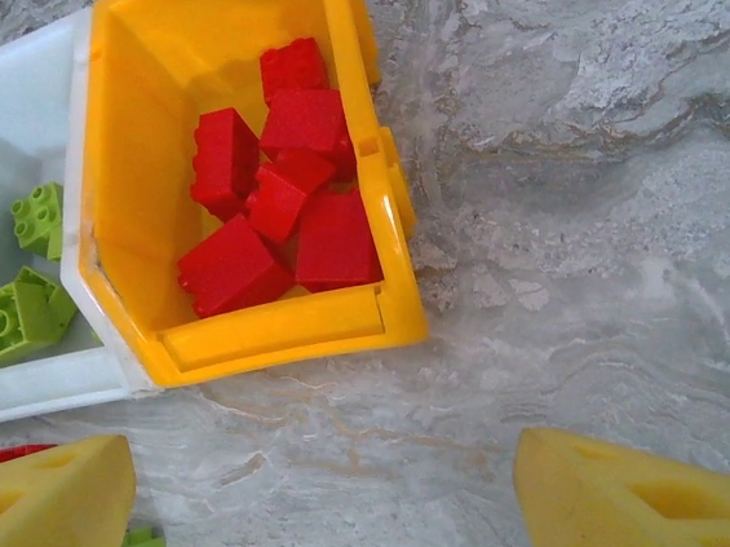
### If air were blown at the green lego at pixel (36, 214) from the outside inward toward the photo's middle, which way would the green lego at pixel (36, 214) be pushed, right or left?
right

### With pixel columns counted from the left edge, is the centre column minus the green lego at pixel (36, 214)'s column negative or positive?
positive

